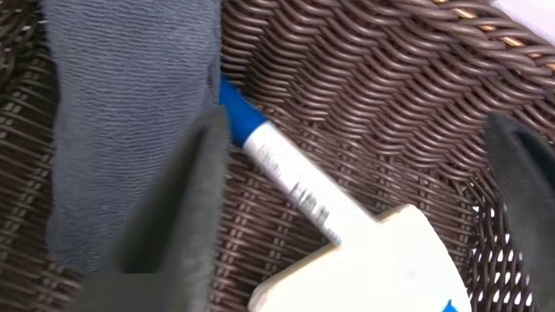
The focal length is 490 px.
Could you tell me how far apart the white bar near 357,310 and the white marker near 295,178 really are?
Options: 0.267 metres | 0.030 metres | 0.128 metres | 0.062 metres
Answer: 0.062 metres
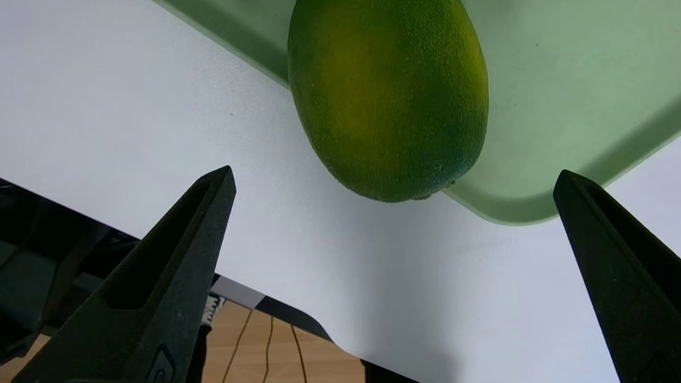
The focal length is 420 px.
Could you tell me how far apart the green citrus fruit near 389,82 and the spot at 187,232 really are?
Options: 0.016 metres | 0.065 metres | 0.032 metres
Answer: 0.065 metres
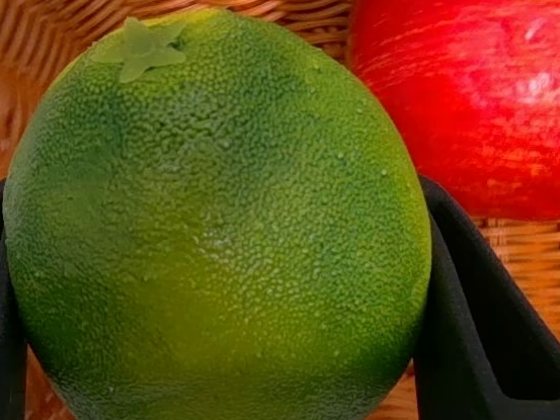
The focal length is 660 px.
Could you tell me how far apart the green citrus fruit near 216,241 and the spot at 238,90 really are?
Answer: 0.020 metres.
